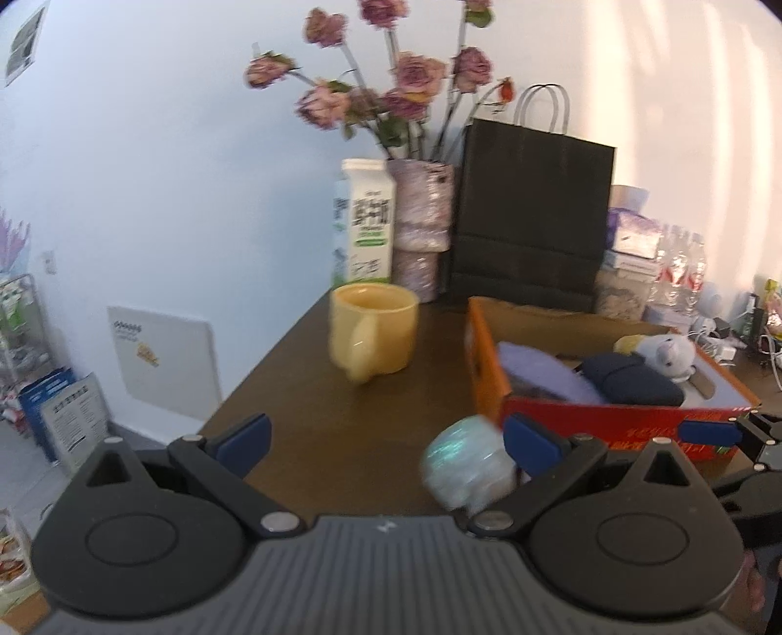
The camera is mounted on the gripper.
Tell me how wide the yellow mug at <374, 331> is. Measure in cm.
9.8 cm.
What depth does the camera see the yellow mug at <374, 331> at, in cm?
35.5 cm.
